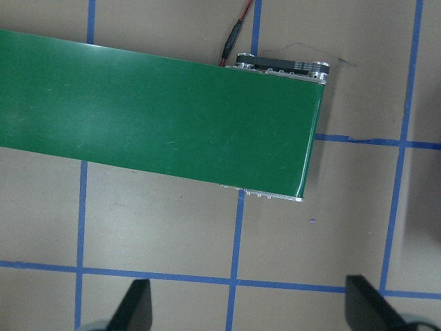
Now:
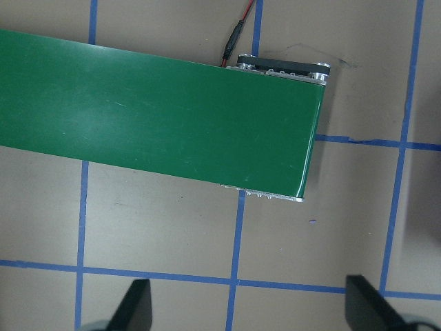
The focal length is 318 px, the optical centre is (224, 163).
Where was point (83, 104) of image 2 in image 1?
[82, 104]
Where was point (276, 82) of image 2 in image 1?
[275, 81]
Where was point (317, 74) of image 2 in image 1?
[316, 73]
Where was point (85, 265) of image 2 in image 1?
[84, 265]
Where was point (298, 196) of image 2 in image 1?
[297, 195]
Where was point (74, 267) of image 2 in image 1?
[73, 268]
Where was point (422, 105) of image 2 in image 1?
[422, 104]
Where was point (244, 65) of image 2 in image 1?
[243, 64]
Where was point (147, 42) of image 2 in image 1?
[145, 42]
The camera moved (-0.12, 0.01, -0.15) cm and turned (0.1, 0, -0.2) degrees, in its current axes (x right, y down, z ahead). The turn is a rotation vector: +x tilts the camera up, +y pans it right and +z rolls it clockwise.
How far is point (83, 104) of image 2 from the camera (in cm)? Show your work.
In image 1: (82, 104)
Lens distortion: small
Corrected for the turn = (82, 104) rotated by (-0.1, 0, 0.2) degrees = (82, 104)
Parallax in x = 82 - 83 = -1 px, too small to triangulate
Estimated depth ≈ 41.8 cm
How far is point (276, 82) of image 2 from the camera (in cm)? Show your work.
In image 1: (275, 81)
Lens distortion: small
Corrected for the turn = (275, 81) rotated by (-0.1, 0, 0.2) degrees = (275, 82)
Parallax in x = 275 - 276 = -1 px, too small to triangulate
Estimated depth ≈ 41.0 cm
